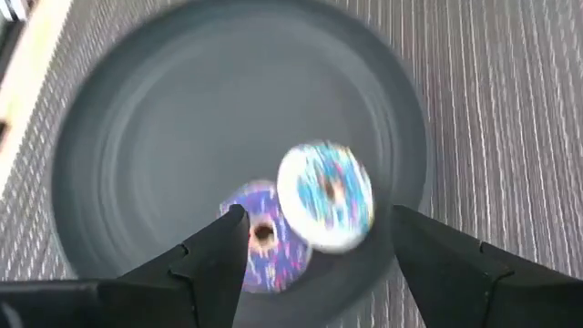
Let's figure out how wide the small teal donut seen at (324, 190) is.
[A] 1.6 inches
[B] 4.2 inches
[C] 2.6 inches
A
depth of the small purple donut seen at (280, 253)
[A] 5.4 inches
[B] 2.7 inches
A
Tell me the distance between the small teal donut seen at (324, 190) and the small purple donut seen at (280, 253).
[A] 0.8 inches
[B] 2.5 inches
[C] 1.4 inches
C
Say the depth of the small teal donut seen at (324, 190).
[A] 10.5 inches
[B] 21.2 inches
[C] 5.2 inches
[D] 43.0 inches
C
